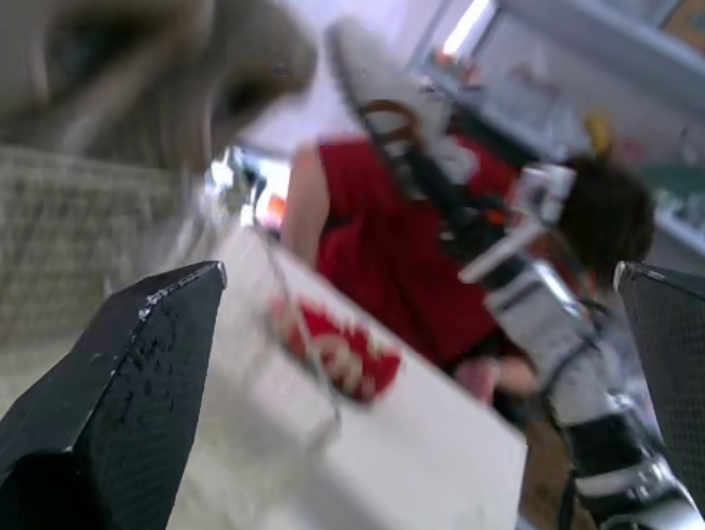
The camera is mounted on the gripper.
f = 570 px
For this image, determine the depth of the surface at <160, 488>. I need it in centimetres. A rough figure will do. Close to 7cm.
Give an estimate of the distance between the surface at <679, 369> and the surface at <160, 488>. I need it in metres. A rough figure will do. It comes to 0.07m.
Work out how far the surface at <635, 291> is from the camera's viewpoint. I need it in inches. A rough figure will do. Around 4in.
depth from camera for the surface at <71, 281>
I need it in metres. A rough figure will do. About 0.27m.
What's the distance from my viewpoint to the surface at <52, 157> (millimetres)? I'd say 223mm.
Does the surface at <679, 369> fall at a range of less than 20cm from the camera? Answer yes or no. Yes.
